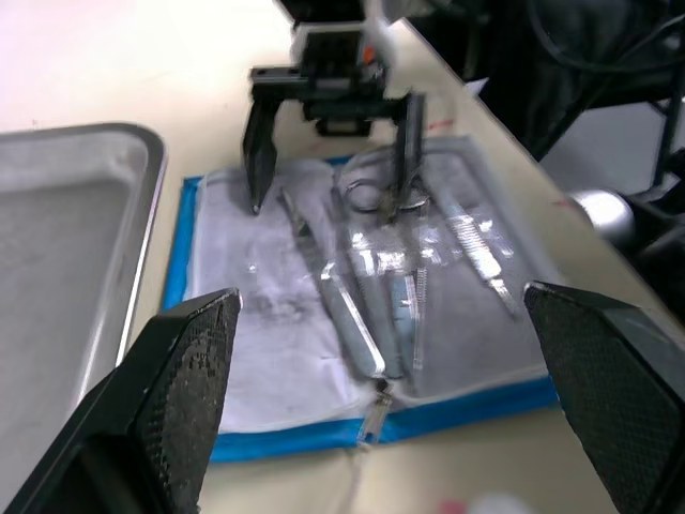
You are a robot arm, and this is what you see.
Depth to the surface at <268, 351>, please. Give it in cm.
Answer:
It's 18.4 cm away.
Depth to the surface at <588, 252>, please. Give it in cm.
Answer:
It's 21.1 cm away.
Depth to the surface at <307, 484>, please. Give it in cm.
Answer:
It's 15.4 cm away.
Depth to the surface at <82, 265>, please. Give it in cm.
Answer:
It's 22.6 cm away.
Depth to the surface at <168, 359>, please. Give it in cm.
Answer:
It's 6.4 cm away.
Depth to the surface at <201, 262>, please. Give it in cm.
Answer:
It's 21.9 cm away.
